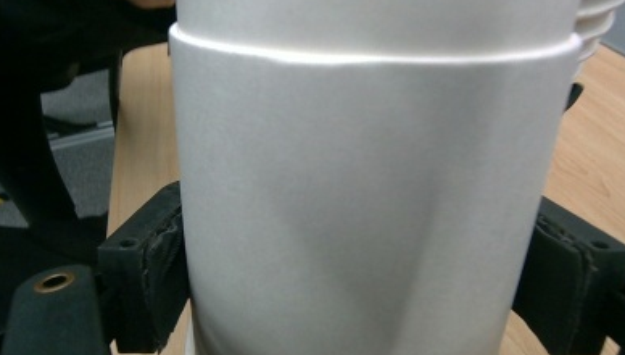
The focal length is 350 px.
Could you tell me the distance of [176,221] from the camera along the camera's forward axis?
76 millimetres

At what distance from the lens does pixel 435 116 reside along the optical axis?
44 millimetres

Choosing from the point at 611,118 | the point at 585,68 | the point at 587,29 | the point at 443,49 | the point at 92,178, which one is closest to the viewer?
the point at 443,49

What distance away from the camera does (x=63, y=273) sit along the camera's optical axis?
6.3 cm

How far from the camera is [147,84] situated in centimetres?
42.3

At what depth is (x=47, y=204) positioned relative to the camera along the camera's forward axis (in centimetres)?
45.0

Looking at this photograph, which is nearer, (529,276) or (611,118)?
(529,276)

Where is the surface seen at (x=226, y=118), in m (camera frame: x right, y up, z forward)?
(-0.012, 0.008, 0.049)

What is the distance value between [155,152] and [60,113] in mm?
1175

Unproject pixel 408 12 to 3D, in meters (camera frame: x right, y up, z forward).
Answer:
(0.011, 0.019, 0.040)

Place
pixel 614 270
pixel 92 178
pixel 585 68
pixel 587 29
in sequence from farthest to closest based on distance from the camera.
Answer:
pixel 92 178
pixel 585 68
pixel 587 29
pixel 614 270

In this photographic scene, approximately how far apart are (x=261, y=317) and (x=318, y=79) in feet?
0.134

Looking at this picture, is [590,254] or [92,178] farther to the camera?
[92,178]

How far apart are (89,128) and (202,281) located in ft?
4.479

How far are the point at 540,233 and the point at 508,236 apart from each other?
0.020m

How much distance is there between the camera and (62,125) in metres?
1.155

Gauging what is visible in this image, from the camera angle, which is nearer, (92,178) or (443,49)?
(443,49)

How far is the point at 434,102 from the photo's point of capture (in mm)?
43

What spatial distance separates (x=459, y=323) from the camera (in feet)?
0.199

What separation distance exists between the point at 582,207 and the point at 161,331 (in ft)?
1.092

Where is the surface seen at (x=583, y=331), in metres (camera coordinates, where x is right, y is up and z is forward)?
(0.051, -0.029, 0.067)

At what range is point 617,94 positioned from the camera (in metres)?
0.379
